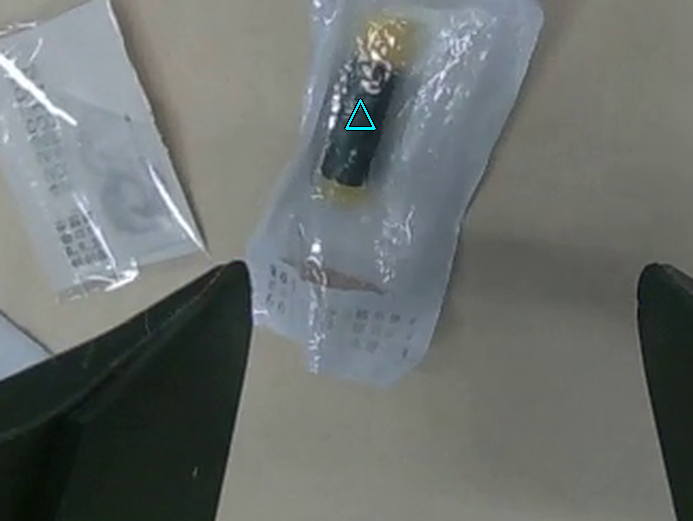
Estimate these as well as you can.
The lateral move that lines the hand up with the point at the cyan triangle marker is 1.9 cm to the left.
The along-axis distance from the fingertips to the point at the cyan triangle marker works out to 4.8 cm.
